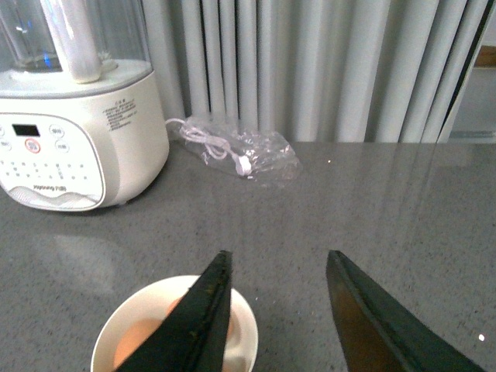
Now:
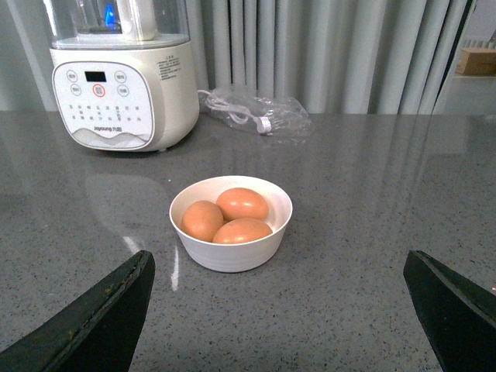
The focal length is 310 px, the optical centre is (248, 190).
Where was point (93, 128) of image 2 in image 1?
[32, 186]
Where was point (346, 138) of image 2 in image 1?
[338, 181]
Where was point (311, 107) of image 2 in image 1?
[300, 134]
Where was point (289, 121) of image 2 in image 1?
[272, 162]
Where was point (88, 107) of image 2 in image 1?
[23, 163]
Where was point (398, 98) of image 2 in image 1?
[399, 124]
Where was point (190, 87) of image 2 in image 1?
[153, 127]
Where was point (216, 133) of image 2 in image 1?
[189, 174]
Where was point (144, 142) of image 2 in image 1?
[95, 203]
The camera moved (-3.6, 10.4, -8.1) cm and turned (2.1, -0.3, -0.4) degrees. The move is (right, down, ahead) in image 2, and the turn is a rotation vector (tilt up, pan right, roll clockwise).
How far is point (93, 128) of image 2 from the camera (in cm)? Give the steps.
Same point in image 1: (32, 186)
Lens distortion: small
Without the rotation = (32, 186) rotated by (-2.1, 0.3, 0.4) degrees = (34, 196)
Disparity in y = 196 - 128 = 68 px
Pixels from centre = 196 - 190 = 6 px
Depth = (focal length × move down - pixels from centre × move ahead) / disparity = (310 × 10.4 - 6 × (-8.1)) / 68 = (3224 - (-48.6)) / 68 = 3272.6 / 68 = 48.1 cm
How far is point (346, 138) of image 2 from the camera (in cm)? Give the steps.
Same point in image 1: (338, 181)
Lens distortion: small
Without the rotation = (338, 181) rotated by (-2.1, 0.3, 0.4) degrees = (340, 193)
Disparity in y = 193 - 138 = 55 px
Pixels from centre = 193 - 190 = 3 px
Depth = (focal length × move down - pixels from centre × move ahead) / disparity = (310 × 10.4 - 3 × (-8.1)) / 55 = (3224 - (-24.3)) / 55 = 3248.3 / 55 = 59.1 cm
